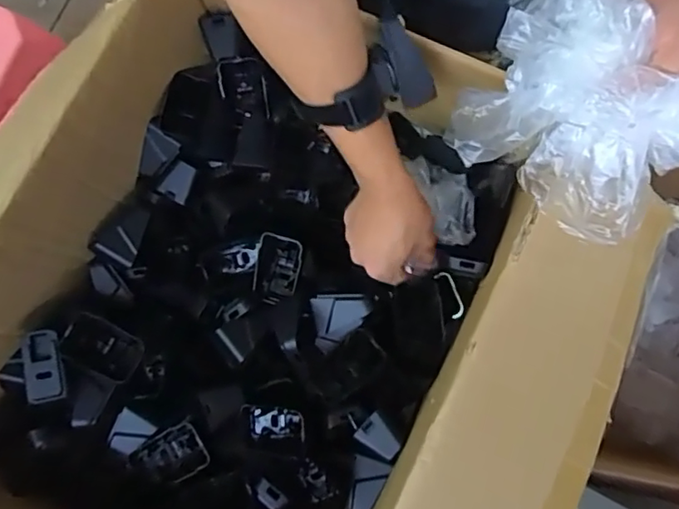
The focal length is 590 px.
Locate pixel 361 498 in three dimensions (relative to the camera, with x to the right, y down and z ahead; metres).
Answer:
(0.024, 0.233, 0.573)

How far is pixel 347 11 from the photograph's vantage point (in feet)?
1.30

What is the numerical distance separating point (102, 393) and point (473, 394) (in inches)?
13.82

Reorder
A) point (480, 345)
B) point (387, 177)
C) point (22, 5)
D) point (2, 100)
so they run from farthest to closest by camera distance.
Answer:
1. point (22, 5)
2. point (2, 100)
3. point (387, 177)
4. point (480, 345)

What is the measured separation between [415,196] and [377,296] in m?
0.12

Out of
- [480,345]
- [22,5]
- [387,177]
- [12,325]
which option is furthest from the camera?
[22,5]

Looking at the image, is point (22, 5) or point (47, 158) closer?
point (47, 158)

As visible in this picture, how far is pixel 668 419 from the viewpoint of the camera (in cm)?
104.2

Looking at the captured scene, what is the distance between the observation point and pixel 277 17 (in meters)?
0.36

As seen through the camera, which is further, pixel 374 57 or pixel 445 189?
pixel 445 189

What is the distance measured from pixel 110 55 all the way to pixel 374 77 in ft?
0.75

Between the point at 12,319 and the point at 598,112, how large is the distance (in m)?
0.52

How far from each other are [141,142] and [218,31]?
0.14m

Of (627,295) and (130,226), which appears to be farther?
(130,226)

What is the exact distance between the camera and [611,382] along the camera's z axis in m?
0.50

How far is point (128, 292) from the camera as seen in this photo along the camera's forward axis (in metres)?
0.63

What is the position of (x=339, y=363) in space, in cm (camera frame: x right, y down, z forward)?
(0.2, 10.0, 55.3)

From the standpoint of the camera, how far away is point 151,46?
0.54m

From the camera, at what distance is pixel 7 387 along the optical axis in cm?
57.4

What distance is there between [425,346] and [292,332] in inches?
5.06

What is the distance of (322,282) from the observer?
602 mm

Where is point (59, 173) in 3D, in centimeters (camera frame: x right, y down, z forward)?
(-23.6, -7.0, 50.8)

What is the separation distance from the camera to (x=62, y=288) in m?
0.59
